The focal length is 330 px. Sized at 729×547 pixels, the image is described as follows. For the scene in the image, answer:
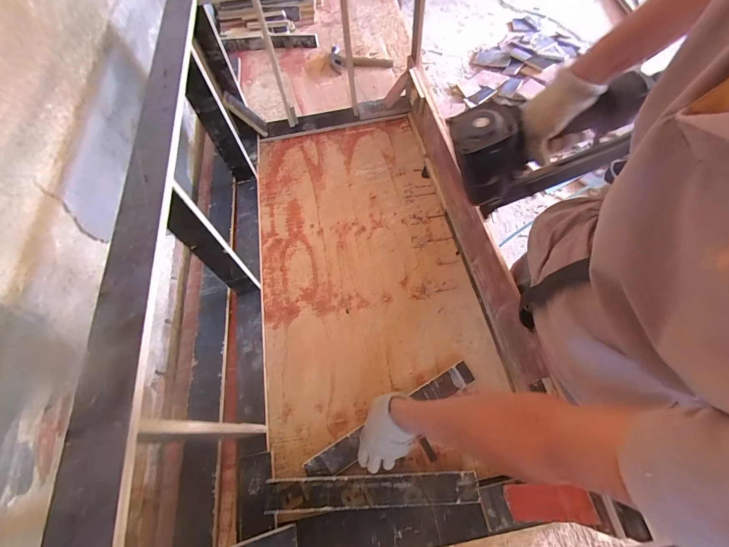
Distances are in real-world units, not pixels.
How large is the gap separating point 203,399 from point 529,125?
746mm

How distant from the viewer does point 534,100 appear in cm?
42.4

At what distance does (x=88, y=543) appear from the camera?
0.264 meters

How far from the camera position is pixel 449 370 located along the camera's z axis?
2.244 ft

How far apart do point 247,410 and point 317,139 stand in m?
0.831

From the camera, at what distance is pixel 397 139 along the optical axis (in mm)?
1052

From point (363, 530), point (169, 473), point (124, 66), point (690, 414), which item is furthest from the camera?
point (124, 66)

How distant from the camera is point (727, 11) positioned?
0.655 feet

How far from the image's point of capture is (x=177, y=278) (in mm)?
839

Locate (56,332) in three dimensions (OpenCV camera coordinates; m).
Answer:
(-0.458, 0.088, 0.485)

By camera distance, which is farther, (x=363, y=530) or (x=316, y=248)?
(x=316, y=248)

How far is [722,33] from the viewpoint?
206mm

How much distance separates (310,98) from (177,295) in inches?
32.68

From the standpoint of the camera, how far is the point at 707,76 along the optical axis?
0.184m

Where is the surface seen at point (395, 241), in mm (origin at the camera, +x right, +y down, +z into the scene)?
(83, -84, 863)

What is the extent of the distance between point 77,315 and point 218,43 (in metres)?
0.795

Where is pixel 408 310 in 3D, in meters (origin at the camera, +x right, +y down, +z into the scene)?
(0.104, 0.087, 0.772)

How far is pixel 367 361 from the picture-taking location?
2.366ft

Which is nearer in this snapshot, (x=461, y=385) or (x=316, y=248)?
(x=461, y=385)

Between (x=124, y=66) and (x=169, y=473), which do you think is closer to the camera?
(x=169, y=473)

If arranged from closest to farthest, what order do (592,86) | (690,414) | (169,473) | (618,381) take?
(690,414) → (618,381) → (592,86) → (169,473)

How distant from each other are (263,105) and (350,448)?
1.157m

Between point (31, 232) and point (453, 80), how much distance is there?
2594 millimetres
